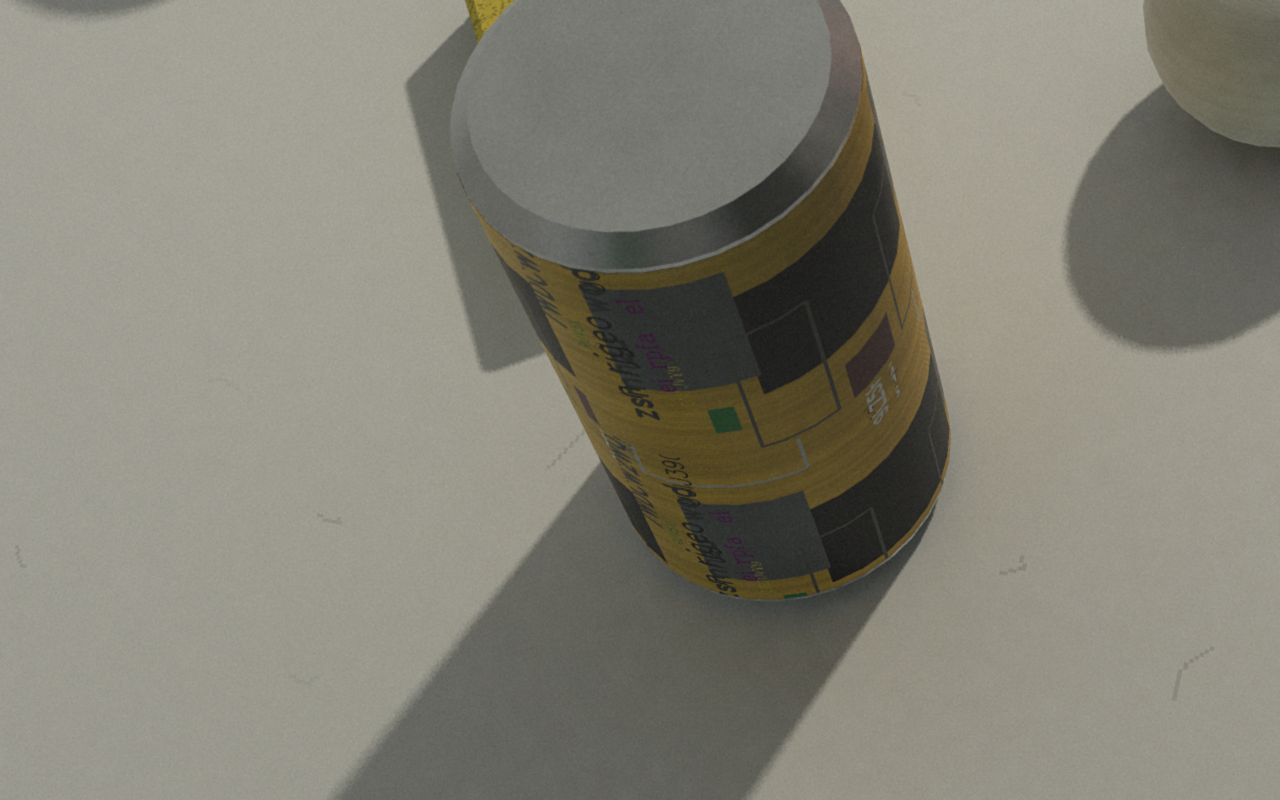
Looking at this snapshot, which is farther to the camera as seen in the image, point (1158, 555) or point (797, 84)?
point (1158, 555)

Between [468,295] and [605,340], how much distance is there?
137mm

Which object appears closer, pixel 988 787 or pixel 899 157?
pixel 988 787

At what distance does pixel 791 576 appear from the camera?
43.5 cm

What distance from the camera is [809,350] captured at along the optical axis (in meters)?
0.378

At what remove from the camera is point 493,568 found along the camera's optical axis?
46.7cm

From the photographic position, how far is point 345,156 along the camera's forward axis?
0.532m

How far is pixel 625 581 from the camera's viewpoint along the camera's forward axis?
45.9cm

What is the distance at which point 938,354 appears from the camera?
0.469m

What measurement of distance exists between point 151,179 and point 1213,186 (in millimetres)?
239

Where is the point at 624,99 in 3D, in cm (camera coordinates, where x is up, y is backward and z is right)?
(4.6, -36.2, -0.2)

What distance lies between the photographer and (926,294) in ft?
1.564

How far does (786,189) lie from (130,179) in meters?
0.241

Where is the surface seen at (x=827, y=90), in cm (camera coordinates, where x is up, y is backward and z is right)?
(4.7, -35.4, 2.8)

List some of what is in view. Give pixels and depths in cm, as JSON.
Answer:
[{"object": "can", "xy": [715, 276], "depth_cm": 35.3}]

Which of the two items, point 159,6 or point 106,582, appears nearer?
point 106,582

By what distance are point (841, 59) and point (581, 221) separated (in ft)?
0.155

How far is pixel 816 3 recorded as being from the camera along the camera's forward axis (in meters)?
0.363
